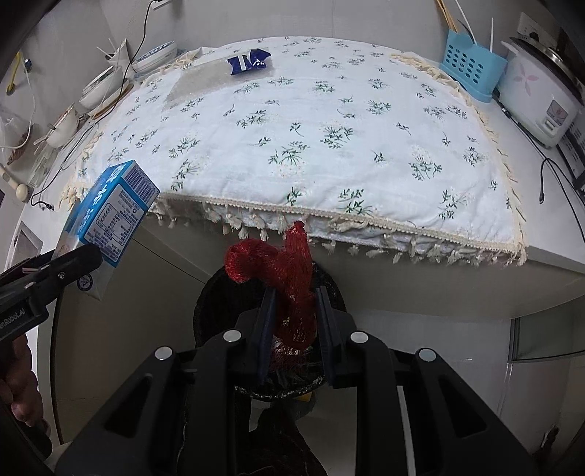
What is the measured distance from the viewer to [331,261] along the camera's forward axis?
416 mm

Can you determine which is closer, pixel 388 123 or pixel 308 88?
pixel 388 123

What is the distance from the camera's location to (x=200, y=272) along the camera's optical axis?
85.0 centimetres

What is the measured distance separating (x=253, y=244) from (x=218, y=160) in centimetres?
16.7

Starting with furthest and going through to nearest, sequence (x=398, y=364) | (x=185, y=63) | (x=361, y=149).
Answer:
(x=185, y=63) > (x=361, y=149) > (x=398, y=364)

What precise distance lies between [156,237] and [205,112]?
0.421m

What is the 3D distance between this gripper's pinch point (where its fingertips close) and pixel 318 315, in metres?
0.032

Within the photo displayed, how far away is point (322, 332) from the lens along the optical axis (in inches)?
3.40

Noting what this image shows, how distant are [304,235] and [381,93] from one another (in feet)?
1.018

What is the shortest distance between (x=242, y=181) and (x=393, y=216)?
0.516 ft

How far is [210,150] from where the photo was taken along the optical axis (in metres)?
0.252

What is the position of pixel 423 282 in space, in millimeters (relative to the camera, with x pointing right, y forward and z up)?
(277, 435, -95)

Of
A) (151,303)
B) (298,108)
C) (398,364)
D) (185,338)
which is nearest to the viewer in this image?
(398,364)

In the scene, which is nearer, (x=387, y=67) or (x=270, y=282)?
(x=270, y=282)

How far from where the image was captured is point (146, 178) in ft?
0.488

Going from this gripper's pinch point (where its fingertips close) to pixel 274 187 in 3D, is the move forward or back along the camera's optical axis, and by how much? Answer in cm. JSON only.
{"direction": "forward", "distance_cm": 9.1}

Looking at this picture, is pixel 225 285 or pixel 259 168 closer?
pixel 259 168

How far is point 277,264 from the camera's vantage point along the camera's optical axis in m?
0.122

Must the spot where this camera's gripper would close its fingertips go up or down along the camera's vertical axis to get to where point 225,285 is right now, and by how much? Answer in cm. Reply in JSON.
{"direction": "down", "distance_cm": 5.8}

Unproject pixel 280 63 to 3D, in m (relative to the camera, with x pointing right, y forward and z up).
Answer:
(-0.037, 0.362, 0.363)

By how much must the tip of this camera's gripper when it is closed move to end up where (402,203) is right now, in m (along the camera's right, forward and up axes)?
(0.102, 0.075, 0.072)

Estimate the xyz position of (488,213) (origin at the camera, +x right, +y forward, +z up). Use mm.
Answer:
(221, 192, 29)

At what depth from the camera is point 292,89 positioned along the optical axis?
1.002 feet

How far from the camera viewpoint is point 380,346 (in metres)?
0.070

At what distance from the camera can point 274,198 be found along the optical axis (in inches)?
8.76

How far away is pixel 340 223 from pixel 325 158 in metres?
0.073

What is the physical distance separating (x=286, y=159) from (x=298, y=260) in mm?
148
